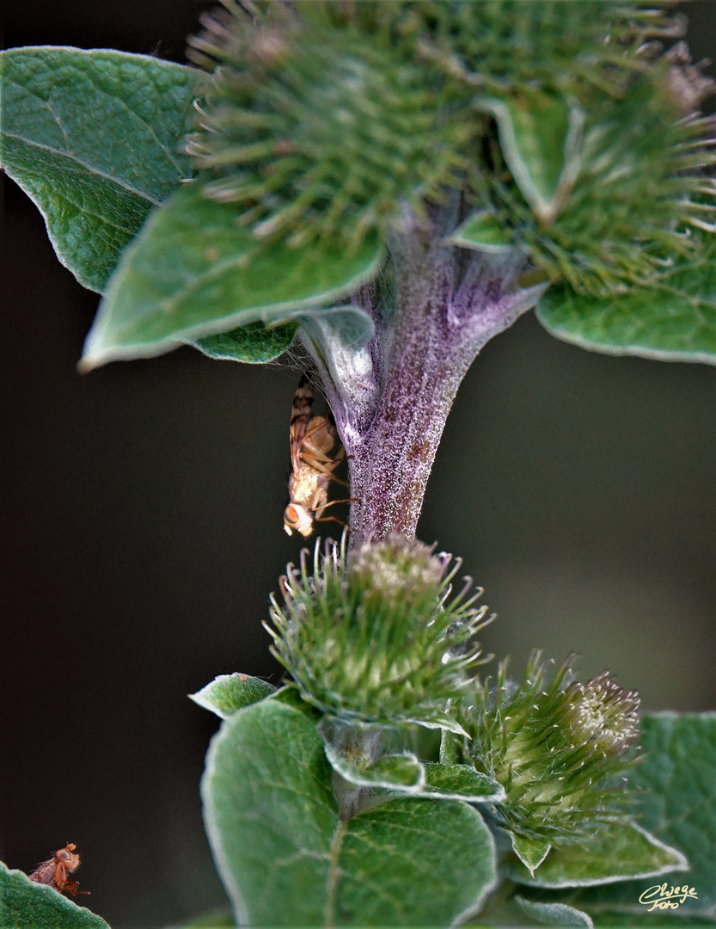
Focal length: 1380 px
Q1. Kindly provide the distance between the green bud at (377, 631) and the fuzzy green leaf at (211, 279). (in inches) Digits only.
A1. 0.7

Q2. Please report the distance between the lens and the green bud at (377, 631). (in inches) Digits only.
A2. 2.5

